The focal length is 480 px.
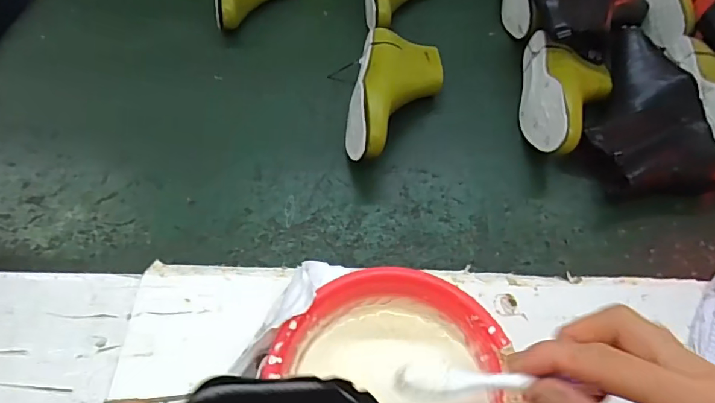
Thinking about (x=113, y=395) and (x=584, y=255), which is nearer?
(x=113, y=395)

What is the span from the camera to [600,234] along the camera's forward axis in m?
0.561

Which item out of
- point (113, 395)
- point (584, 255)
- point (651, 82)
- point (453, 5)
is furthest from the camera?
point (453, 5)

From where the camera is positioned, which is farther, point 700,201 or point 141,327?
point 700,201

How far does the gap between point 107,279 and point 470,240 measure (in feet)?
1.270

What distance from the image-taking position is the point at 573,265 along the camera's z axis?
0.533 metres

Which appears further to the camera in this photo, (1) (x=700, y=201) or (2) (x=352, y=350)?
(1) (x=700, y=201)

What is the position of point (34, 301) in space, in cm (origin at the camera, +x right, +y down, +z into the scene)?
(-30.5, 9.5, 45.0)

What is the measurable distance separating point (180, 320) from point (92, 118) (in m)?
0.360

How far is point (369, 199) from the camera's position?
0.584 meters

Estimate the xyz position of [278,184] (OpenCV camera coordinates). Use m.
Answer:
(-0.100, -0.022, 0.599)

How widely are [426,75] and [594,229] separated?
0.955 feet

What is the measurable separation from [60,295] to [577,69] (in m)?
0.684

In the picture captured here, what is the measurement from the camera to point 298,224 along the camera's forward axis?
56.2 cm

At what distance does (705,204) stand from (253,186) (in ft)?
1.864

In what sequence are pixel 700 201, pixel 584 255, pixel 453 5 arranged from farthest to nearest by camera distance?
pixel 453 5 > pixel 700 201 > pixel 584 255

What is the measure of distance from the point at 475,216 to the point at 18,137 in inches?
23.73

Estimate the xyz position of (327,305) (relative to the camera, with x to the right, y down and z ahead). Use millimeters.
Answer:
(-25, 87, 398)

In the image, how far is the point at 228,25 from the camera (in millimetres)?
749

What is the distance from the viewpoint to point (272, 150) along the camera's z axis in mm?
635

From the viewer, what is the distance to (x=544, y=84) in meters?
0.630

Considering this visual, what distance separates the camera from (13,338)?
17.01 inches

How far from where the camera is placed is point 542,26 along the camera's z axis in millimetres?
708
